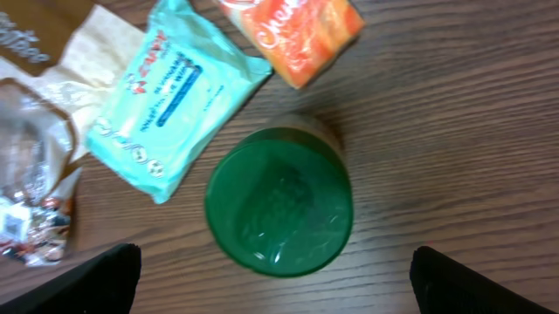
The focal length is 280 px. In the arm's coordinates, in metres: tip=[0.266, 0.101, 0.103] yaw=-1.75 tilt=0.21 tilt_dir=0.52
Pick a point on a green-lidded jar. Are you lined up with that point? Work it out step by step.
Green-lidded jar: pixel (280, 201)
Where the gripper would land: (286, 218)
Gap right in the picture ≈ -0.003 m
Gap up in the picture ≈ 0.008 m
Picture right, in the arm's axes = (cos(yaw), sin(yaw)) = (cos(-1.75), sin(-1.75)) = (-0.178, -0.984)
Picture up, in the arm's axes = (-sin(yaw), cos(yaw)) = (0.984, -0.178)
Move = gap right × picture right + gap up × picture up = -0.003 × (-0.178, -0.984) + 0.008 × (0.984, -0.178) = (0.008, 0.002) m
Target = tip + move = (0.266, 0.101) + (0.008, 0.002) = (0.274, 0.103) m
Distance to move = √(0.008² + 0.002²) = 0.008 m
Lined up (within 0.02 m)? 0.008 < 0.02, so yes
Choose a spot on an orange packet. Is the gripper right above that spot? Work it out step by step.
Orange packet: pixel (300, 30)
Where the gripper would land: (286, 218)
Gap right in the picture ≈ 0.000 m
Gap up in the picture ≈ 0.084 m
Picture right, in the arm's axes = (cos(yaw), sin(yaw)) = (cos(-1.75), sin(-1.75)) = (-0.178, -0.984)
Picture up, in the arm's axes = (-sin(yaw), cos(yaw)) = (0.984, -0.178)
Move = gap right × picture right + gap up × picture up = 0.000 × (-0.178, -0.984) + 0.084 × (0.984, -0.178) = (0.083, -0.015) m
Target = tip + move = (0.266, 0.101) + (0.083, -0.015) = (0.349, 0.086) m
Distance to move = √(0.083² + (-0.015)²) = 0.084 m
Lined up (within 0.02 m)? 0.084 ≥ 0.02, so no
